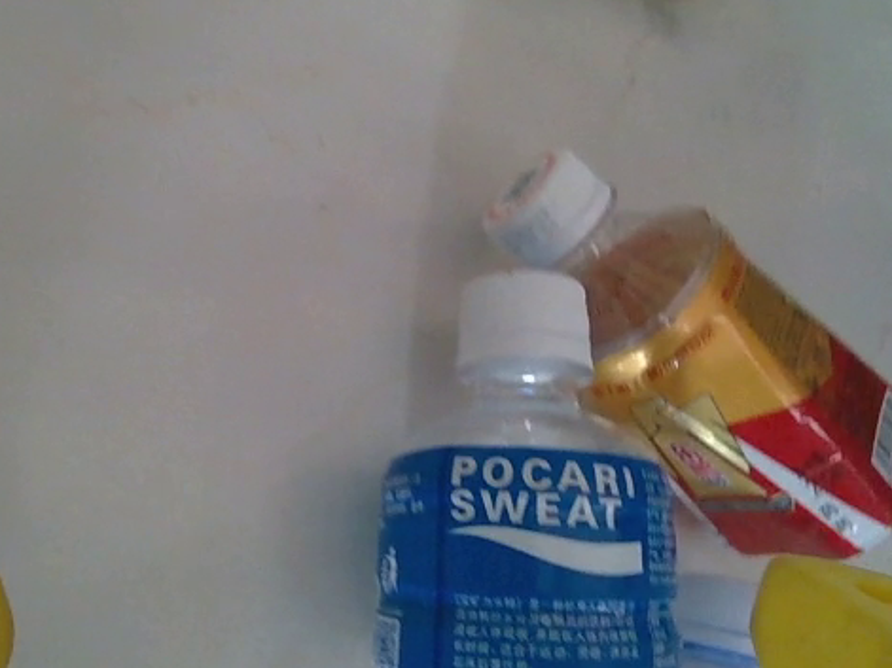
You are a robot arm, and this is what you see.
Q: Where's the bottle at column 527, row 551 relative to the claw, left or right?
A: right
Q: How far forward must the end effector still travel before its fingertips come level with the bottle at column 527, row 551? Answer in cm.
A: 3 centimeters
